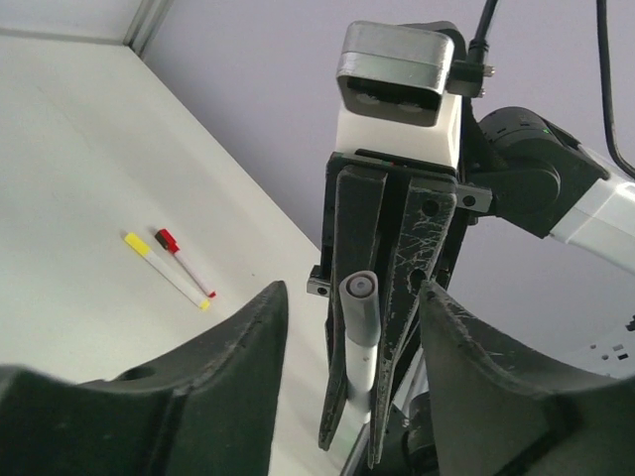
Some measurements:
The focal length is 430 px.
| closer to viewer point <190, 273> vs point <534, 414> | point <534, 414> |
| estimated depth of point <156, 66> (inches) | 32.2 |
| range to point <620, 314> (inches) | 24.7 |
| camera-to-point <174, 117> distance (inches) | 28.6 |
| depth to point <482, 202> (inches) | 7.6 |
| sensor-to-point <360, 159> distance (inches) | 7.6 |
| range point <156, 66> to point <360, 159> (inches) | 29.7 |
